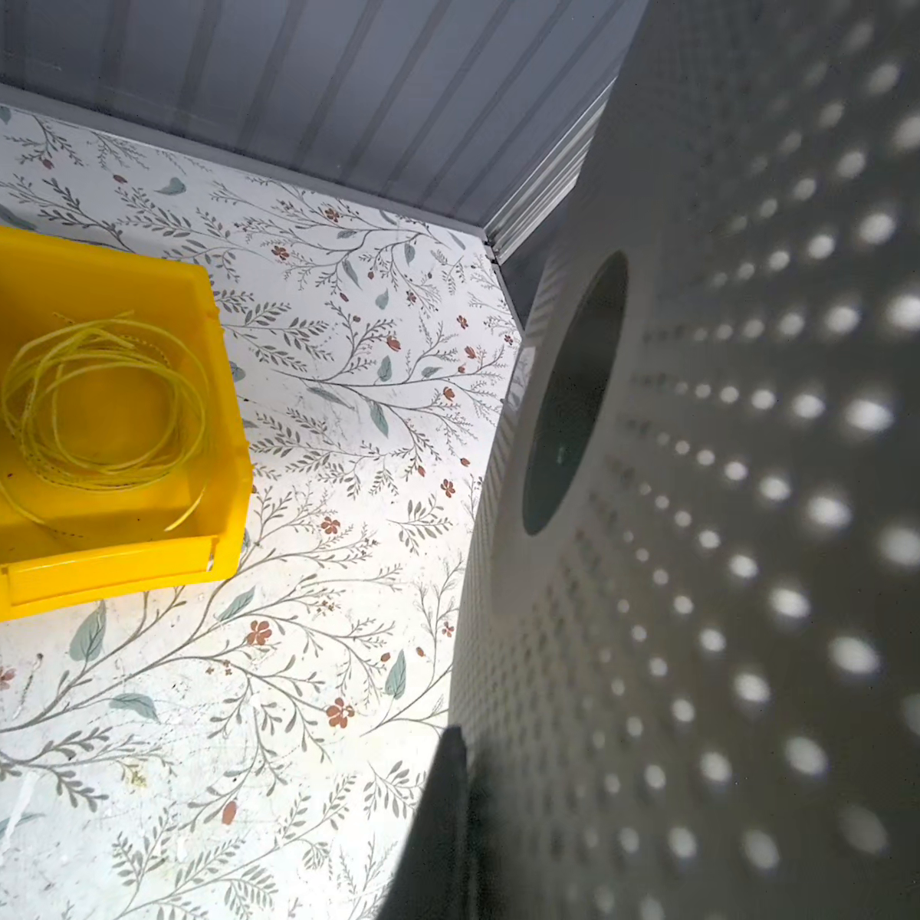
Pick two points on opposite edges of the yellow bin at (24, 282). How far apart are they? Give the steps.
Real size ≈ 18.2 cm
Edges: (87, 244), (109, 596)
Size in the image = √((109 - 87)² + (596 - 244)²) = 353 px
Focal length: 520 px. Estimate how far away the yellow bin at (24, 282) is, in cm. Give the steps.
Depth = focal length × real size / size in the image = 520 × 18.2 / 353 = 26.8 cm
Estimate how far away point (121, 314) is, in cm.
30.7
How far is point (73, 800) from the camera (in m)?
0.258
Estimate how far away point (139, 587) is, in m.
0.282
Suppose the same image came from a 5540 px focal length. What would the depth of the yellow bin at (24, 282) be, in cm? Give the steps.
Depth = focal length × real size / size in the image = 5540 × 18.2 / 353 = 285.6 cm
